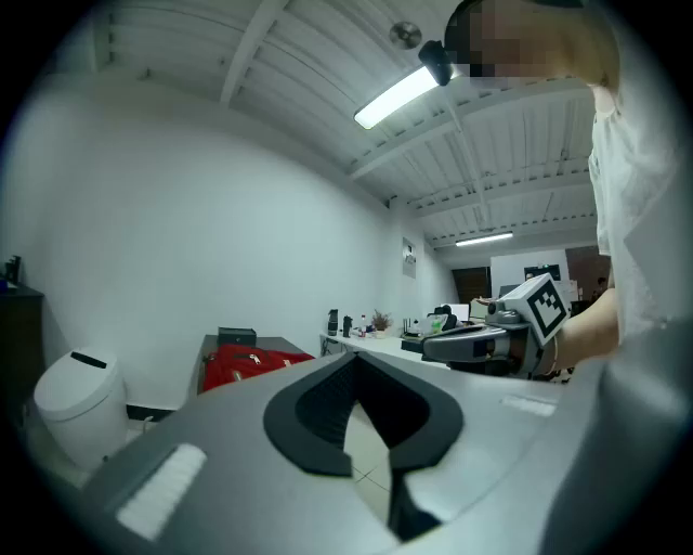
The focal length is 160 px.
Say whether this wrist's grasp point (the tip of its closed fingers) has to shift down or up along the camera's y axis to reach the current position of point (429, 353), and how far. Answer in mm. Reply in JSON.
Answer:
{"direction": "down", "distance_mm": 44}

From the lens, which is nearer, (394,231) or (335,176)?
(335,176)

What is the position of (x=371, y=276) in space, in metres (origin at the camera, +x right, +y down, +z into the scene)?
(0.306, 0.009, 2.157)

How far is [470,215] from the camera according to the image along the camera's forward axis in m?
2.724

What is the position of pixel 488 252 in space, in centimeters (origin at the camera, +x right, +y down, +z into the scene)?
(365.2, -63.5, 348.6)

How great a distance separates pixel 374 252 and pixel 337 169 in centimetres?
119.0

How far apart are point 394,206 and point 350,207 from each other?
960mm

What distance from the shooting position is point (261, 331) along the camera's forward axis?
1.174 metres

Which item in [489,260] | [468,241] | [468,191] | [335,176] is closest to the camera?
[335,176]

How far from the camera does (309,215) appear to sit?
1.548 meters

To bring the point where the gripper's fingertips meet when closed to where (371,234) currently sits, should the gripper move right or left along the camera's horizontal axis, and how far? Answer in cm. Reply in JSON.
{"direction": "right", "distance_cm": 31.2}

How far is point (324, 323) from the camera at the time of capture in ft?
5.220

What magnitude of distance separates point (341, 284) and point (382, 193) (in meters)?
1.763

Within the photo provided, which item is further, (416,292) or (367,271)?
(416,292)

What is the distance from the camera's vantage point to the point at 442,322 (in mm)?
1935

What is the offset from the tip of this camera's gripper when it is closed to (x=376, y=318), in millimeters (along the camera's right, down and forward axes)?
(256, 351, 1427)

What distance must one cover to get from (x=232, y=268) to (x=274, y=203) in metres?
0.669

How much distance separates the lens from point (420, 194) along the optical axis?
2426 millimetres

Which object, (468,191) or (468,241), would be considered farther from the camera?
(468,241)

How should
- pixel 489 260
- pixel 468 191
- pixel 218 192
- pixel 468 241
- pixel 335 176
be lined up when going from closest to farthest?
1. pixel 218 192
2. pixel 335 176
3. pixel 468 191
4. pixel 468 241
5. pixel 489 260

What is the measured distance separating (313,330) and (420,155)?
2.386 m

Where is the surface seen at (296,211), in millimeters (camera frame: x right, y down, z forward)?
(-501, -612, 1454)

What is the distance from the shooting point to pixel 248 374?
1.229 ft

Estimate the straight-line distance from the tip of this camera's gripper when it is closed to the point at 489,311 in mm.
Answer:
224

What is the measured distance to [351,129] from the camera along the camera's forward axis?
1434 mm

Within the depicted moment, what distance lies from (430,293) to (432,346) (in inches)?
153.07

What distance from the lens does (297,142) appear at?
146.7cm
